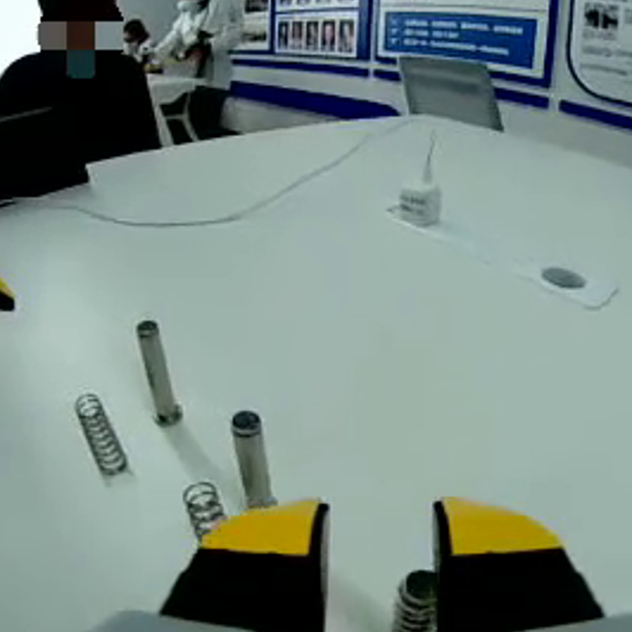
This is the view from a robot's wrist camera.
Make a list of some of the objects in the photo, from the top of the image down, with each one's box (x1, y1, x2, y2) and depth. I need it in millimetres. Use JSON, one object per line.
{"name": "gray office chair", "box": [399, 57, 504, 131], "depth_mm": 1653}
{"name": "gray office chair", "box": [162, 86, 238, 145], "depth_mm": 2281}
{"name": "white glue bottle", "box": [399, 133, 442, 228], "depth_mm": 502}
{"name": "metal pin", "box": [135, 321, 183, 425], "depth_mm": 239}
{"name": "metal spring", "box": [74, 392, 128, 475], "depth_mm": 210}
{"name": "metal pin", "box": [230, 411, 276, 508], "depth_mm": 168}
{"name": "metal spring", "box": [183, 480, 228, 542], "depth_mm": 198}

